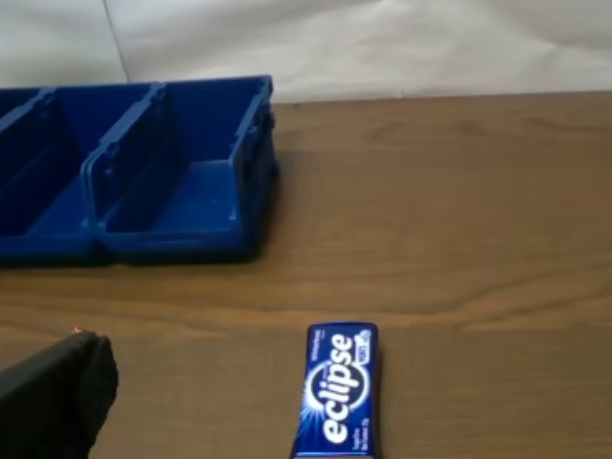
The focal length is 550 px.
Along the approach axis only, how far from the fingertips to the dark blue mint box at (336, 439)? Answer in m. 0.083 m.
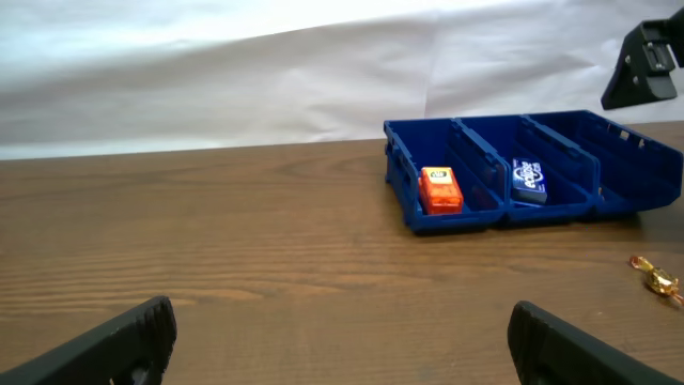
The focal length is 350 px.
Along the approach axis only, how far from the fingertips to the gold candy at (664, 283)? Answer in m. 0.186 m.
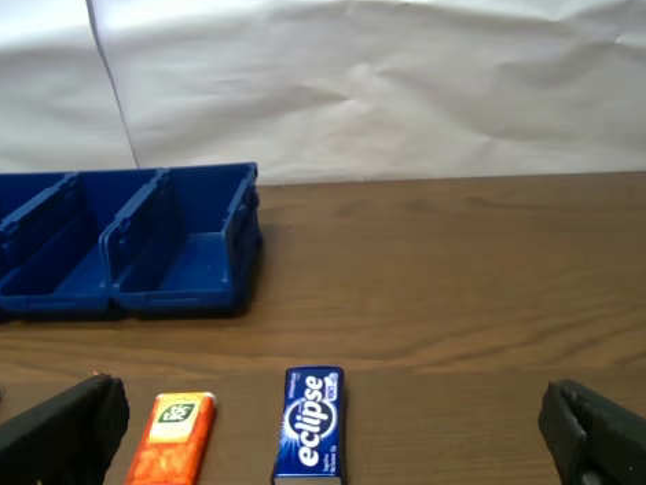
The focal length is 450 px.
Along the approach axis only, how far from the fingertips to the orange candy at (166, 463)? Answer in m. 0.087 m.
